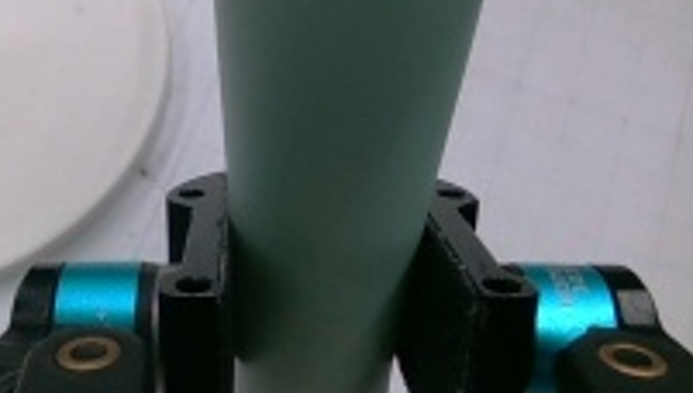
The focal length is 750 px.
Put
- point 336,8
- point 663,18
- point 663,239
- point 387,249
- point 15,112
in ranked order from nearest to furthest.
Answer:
point 336,8, point 387,249, point 15,112, point 663,239, point 663,18

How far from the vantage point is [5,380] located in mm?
68

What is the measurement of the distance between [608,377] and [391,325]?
32 millimetres

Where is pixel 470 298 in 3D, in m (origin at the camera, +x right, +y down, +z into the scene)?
(0.012, 0.010, 0.078)

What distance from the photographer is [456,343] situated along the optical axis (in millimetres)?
82

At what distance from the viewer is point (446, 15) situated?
0.070 meters

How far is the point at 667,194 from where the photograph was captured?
33.7 cm

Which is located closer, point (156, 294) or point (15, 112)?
point (156, 294)

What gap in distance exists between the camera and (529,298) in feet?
0.251

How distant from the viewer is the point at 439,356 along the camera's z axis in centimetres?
8.7

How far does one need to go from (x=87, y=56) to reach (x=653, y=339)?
28.1 cm

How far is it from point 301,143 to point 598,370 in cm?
3.4

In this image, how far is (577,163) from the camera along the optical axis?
1.103 feet

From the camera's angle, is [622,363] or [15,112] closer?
[622,363]

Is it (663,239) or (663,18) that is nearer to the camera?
(663,239)

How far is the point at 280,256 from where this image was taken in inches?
3.34

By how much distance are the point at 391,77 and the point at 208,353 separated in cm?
3.3

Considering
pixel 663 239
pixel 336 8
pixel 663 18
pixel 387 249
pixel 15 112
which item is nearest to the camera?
pixel 336 8

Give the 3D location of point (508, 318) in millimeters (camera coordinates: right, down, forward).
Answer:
(16, 12, 77)

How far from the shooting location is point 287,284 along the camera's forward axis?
8.7 centimetres

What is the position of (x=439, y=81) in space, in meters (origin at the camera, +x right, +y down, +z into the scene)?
(0.009, -0.011, 0.075)

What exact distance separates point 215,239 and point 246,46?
25 mm
